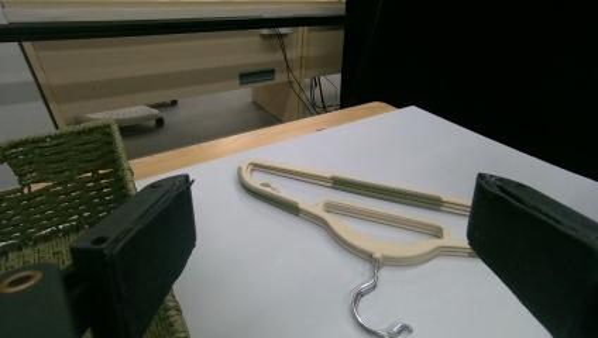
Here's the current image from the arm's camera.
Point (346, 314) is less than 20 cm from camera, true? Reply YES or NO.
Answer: NO.
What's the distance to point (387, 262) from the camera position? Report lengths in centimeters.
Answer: Around 32.9 cm.
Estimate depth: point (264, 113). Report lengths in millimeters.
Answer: 2144 mm, roughly.
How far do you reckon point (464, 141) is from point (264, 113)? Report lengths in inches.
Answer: Best guess: 66.5 in.
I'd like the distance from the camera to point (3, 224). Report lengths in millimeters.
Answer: About 301 mm.
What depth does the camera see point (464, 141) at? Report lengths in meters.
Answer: I'd estimate 0.588 m.
